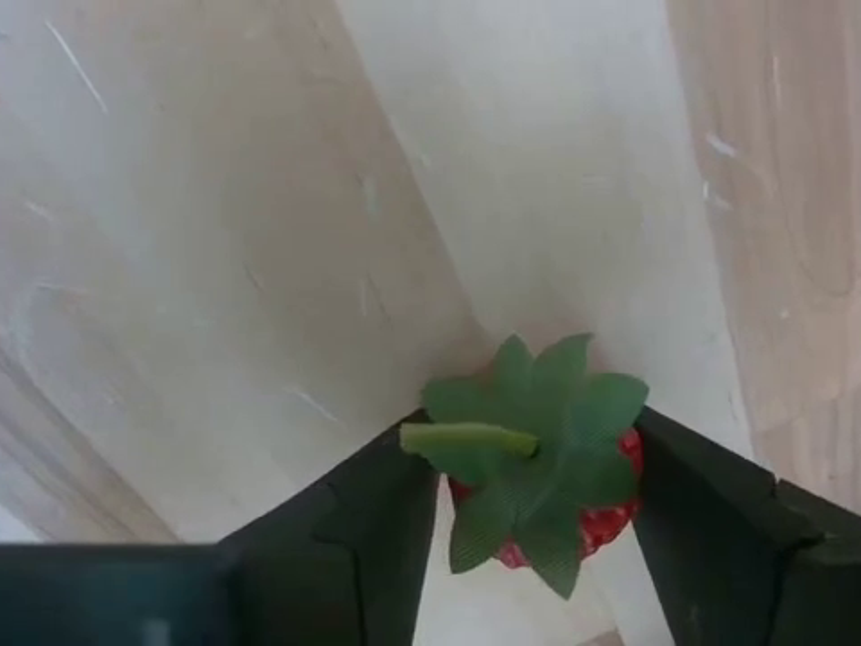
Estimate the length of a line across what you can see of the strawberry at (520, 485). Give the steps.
Physical size ≈ 3.3 cm
Endpoints: (515, 566), (529, 353)
Size in the image = √((529 − 515)² + (566 − 353)²) = 213 px
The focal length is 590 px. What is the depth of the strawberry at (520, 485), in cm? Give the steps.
Distance = focal length × physical size ÷ size in the image = 590 × 3.3 ÷ 213 = 9.1 cm
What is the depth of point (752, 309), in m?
0.113
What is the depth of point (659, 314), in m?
0.109
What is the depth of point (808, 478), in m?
0.137
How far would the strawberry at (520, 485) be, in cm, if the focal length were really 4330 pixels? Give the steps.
Distance = focal length × physical size ÷ size in the image = 4330 × 3.3 ÷ 213 = 67.1 cm
